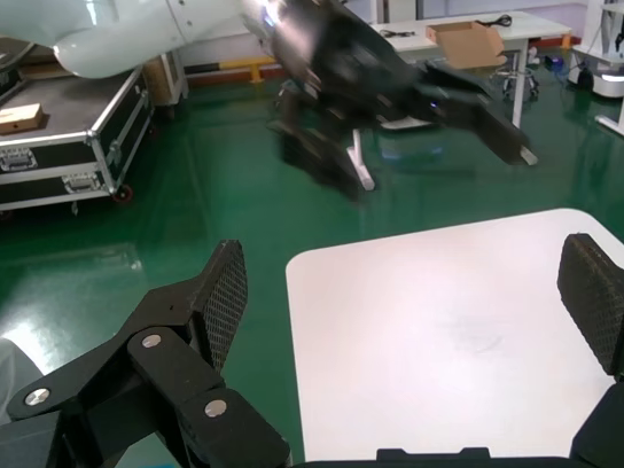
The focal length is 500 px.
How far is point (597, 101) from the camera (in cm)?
349.5
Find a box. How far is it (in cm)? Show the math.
Pixel: (469, 41)
Edges: (441, 47), (502, 41)
Span in pixels = sqrt((502 - 441)^2 + (47 - 41)^2) = 61 px
True span: about 28.6 cm
Distance from the camera = focal length * true span / span in pixels = 500 * 28.6 / 61 = 234.4 cm
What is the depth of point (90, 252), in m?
2.226
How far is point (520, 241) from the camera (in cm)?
91.7
